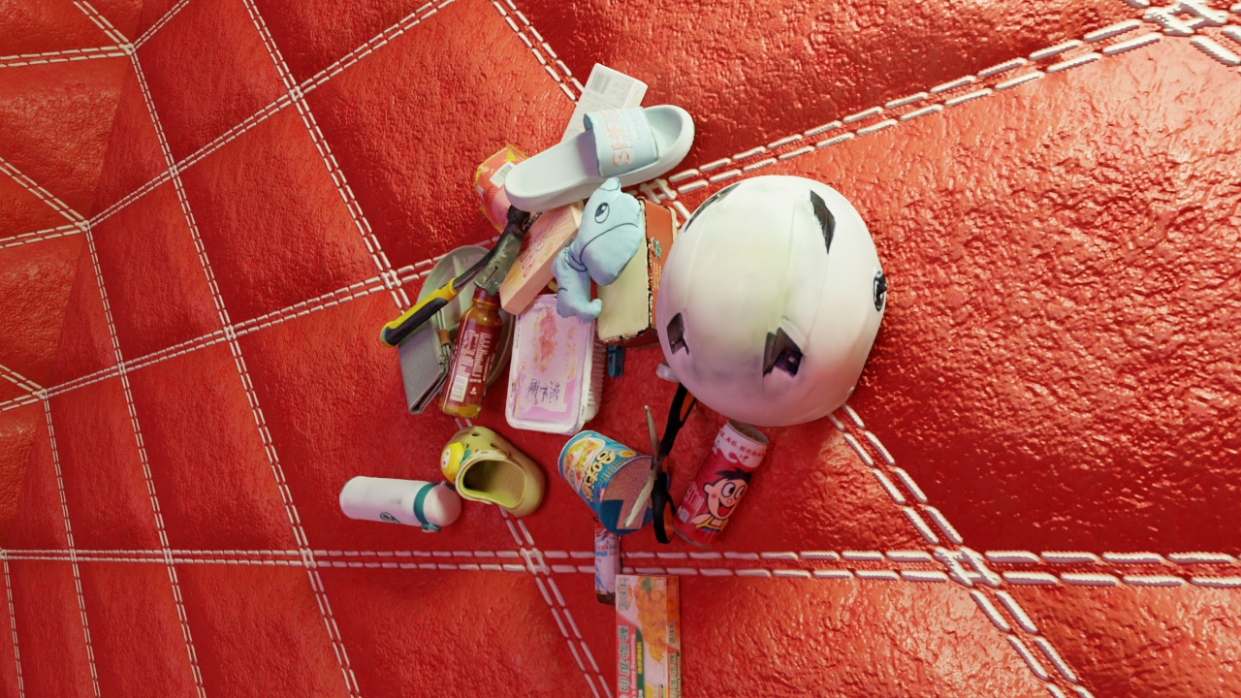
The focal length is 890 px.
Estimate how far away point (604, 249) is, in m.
1.00
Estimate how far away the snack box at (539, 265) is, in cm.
112.8
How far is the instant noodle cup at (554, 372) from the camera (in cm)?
112.6
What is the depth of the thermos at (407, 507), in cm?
130.8
